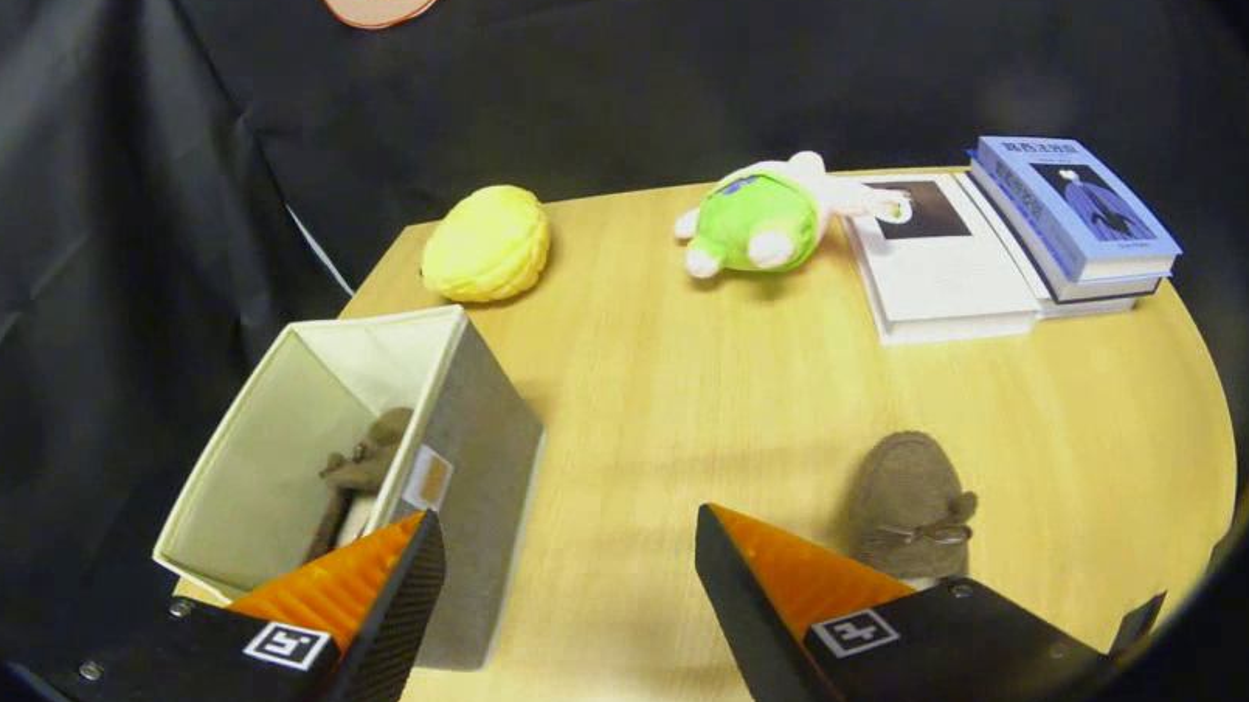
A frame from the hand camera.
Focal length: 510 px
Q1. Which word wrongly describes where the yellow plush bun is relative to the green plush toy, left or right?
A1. Right

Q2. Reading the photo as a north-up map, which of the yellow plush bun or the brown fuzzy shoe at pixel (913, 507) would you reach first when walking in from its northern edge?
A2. The yellow plush bun

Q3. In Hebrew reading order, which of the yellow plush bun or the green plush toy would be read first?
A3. The green plush toy

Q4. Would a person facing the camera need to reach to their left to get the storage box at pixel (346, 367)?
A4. No

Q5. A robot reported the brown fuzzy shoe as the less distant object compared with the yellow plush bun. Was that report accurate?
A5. Yes

